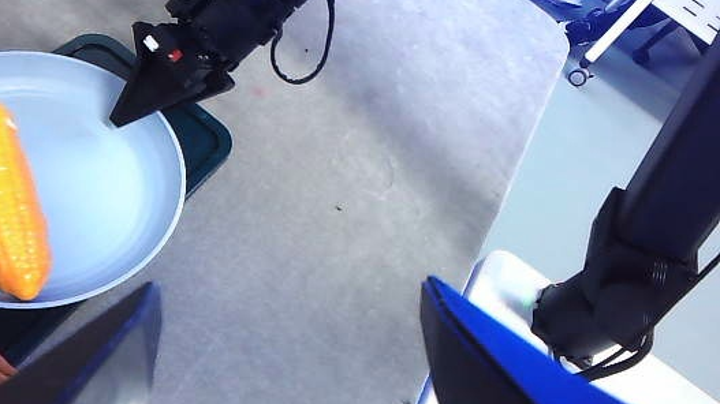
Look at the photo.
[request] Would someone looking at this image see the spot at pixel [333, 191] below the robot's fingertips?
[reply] no
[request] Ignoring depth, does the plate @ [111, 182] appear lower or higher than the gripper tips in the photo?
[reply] higher
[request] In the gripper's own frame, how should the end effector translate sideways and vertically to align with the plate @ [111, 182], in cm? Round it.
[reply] 14 cm to the left, 12 cm down
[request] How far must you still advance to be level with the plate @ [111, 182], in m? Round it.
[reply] 0.33 m
